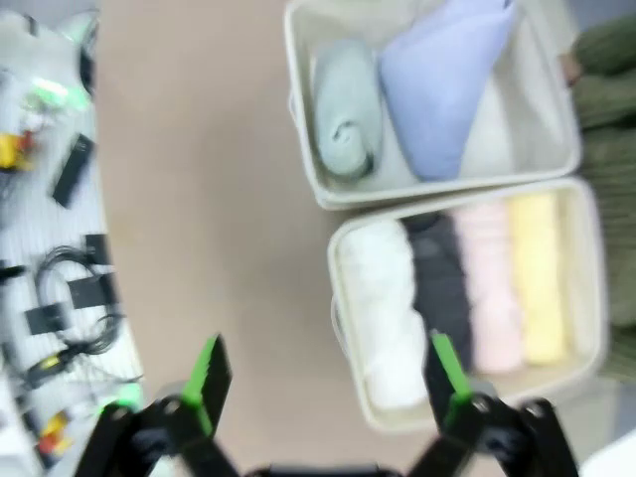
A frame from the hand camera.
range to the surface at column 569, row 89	31.5 cm
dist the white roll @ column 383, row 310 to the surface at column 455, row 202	12.4 cm
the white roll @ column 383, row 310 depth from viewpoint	34.2 cm
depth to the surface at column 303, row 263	45.8 cm
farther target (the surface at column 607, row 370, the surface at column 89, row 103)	the surface at column 89, row 103
